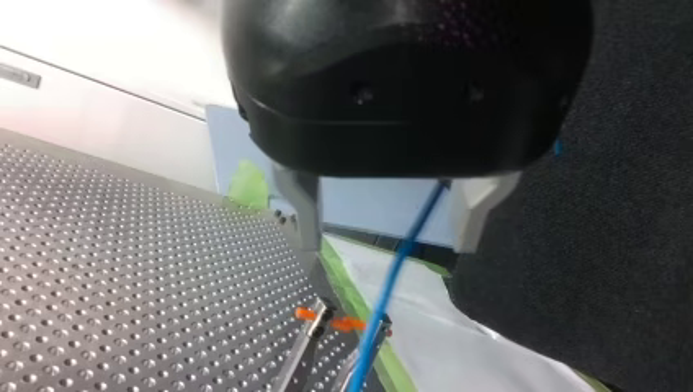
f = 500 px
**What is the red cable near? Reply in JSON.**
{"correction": "the cable is blue, not red", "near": "the gripper fingers and the metal parts with orange pieces"}

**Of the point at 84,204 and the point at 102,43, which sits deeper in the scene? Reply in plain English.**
For the point at 84,204 versus the point at 102,43, the deeper object is the point at 102,43.

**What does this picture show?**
A close view past a black gripper with pale fingers shows a blue cable, a perforated metal surface, green tape and metal parts with orange pieces.

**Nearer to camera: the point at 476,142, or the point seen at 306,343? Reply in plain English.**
The nearer to the camera, of the point at 476,142 and the point seen at 306,343, is the point at 476,142.

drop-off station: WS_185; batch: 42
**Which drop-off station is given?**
The drop-off station is WS_185.

